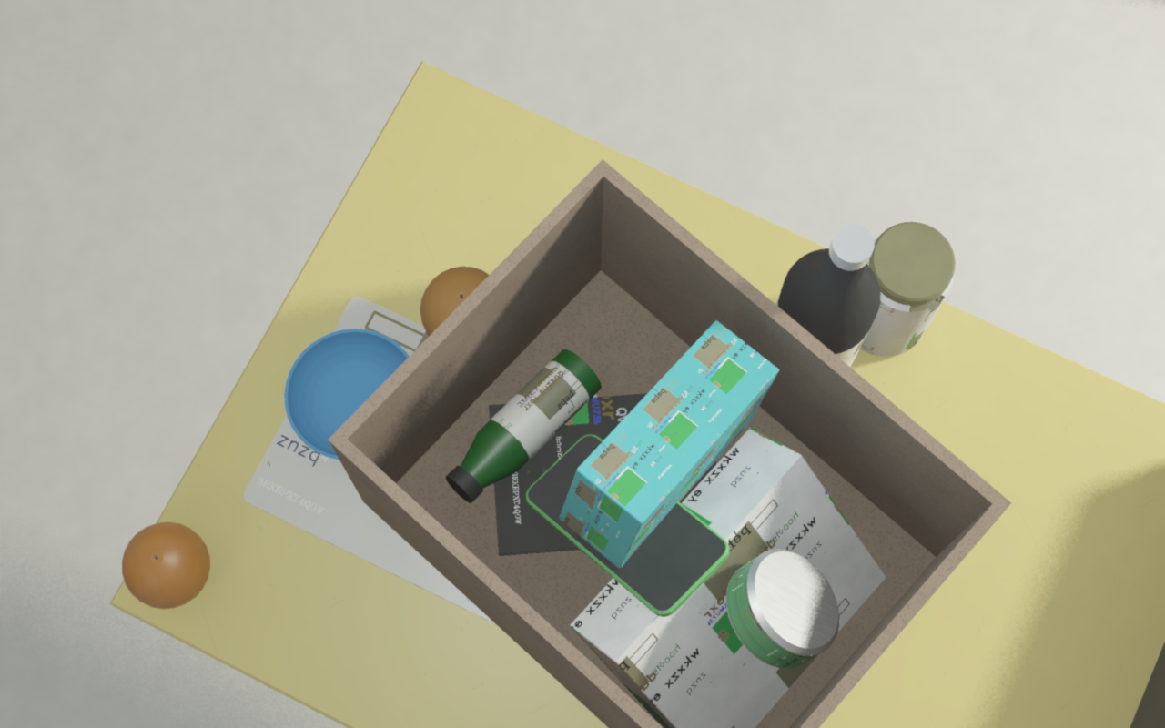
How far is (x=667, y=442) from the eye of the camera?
4.207 feet

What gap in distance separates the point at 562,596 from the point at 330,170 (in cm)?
96.5

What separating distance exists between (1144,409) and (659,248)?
0.466m

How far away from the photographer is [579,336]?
1.556m

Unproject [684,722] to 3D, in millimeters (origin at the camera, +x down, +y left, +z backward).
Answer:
(276, -79, -1373)

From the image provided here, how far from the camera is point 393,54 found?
7.675ft

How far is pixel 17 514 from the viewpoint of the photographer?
2166 millimetres

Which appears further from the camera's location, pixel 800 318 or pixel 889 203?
pixel 889 203

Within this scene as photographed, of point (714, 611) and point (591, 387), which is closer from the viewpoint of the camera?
point (714, 611)

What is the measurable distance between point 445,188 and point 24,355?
859 millimetres

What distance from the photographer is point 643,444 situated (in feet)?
4.196

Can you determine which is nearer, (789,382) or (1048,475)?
(789,382)

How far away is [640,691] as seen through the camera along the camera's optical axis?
134.6cm

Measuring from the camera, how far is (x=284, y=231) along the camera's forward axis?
7.445 feet

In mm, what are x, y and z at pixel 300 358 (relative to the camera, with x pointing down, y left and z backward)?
(-5, 240, -1520)

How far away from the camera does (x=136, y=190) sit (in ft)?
7.497

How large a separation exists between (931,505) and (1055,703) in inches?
8.56

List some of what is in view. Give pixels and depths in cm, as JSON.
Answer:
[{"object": "box", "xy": [700, 637], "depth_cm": 135.3}]
